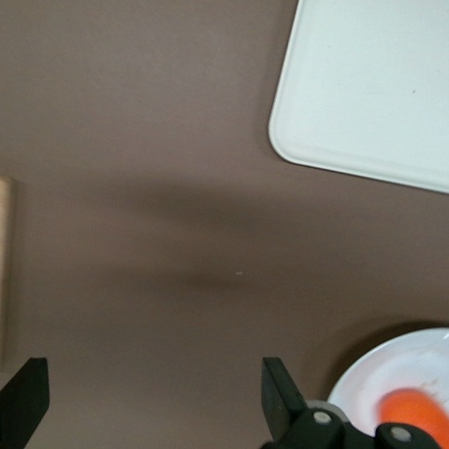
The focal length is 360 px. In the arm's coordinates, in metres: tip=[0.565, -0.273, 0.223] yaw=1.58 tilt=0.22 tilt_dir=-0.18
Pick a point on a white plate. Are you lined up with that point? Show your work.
White plate: pixel (432, 360)
Where the gripper would land: (177, 221)
Error right in the picture ≈ 0.288 m
Error up in the picture ≈ -0.166 m
Picture right, in the arm's axes = (cos(yaw), sin(yaw)) = (cos(1.58), sin(1.58)) = (-0.009, 1.000)
Picture up, in the arm's axes = (-sin(yaw), cos(yaw)) = (-1.000, -0.009)
Move = error right · picture right + error up · picture up = 0.288 · (-0.009, 1.000) + (-0.166) · (-1.000, -0.009) = (0.163, 0.289) m
Goal = tip + move = (0.565, -0.273) + (0.163, 0.289) = (0.728, 0.016) m
Distance to move = √(0.163² + 0.289²) = 0.332 m
Lined up (within 0.02 m)? 0.332 ≥ 0.02, so no
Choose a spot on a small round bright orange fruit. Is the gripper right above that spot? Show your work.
Small round bright orange fruit: pixel (407, 406)
Where the gripper would land: (177, 221)
Error right in the picture ≈ 0.262 m
Error up in the picture ≈ -0.219 m
Picture right, in the arm's axes = (cos(yaw), sin(yaw)) = (cos(1.58), sin(1.58)) = (-0.009, 1.000)
Picture up, in the arm's axes = (-sin(yaw), cos(yaw)) = (-1.000, -0.009)
Move = error right · picture right + error up · picture up = 0.262 · (-0.009, 1.000) + (-0.219) · (-1.000, -0.009) = (0.217, 0.264) m
Goal = tip + move = (0.565, -0.273) + (0.217, 0.264) = (0.782, -0.009) m
Distance to move = √(0.217² + 0.264²) = 0.342 m
Lined up (within 0.02 m)? 0.342 ≥ 0.02, so no
